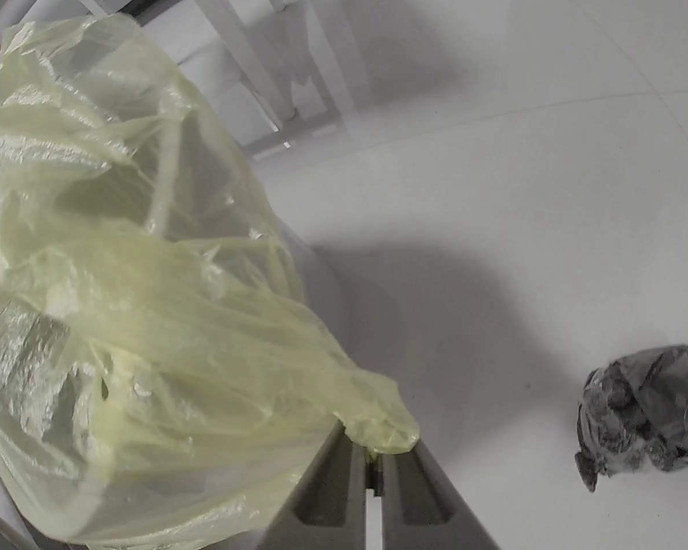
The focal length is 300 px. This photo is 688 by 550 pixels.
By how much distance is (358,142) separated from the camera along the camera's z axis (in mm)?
347

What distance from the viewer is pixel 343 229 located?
12.79 inches

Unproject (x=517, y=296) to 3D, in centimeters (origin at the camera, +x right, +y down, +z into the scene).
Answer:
(16.1, 2.2, 25.2)

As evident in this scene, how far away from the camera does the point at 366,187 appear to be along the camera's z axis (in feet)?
1.076

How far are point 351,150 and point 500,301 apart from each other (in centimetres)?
24.3

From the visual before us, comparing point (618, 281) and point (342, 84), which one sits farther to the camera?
point (342, 84)

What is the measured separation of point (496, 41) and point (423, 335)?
16.56 inches

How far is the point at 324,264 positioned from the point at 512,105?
295 millimetres

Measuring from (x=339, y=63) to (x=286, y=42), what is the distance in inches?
6.11

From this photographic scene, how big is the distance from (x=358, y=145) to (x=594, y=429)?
0.359m

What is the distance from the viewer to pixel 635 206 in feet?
0.734

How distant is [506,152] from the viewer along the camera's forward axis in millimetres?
284

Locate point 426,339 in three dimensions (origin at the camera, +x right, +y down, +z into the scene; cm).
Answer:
(7.7, 6.1, 27.1)

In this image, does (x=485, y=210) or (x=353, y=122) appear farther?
(x=353, y=122)

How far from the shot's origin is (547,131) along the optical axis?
0.272m

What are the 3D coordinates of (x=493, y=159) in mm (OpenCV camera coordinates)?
(162, -126, 287)

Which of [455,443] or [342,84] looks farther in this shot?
[342,84]

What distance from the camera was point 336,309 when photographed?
0.302 m

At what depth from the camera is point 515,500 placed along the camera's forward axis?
0.208 metres

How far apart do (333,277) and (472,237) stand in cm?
14.8

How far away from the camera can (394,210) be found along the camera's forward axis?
1.020 ft
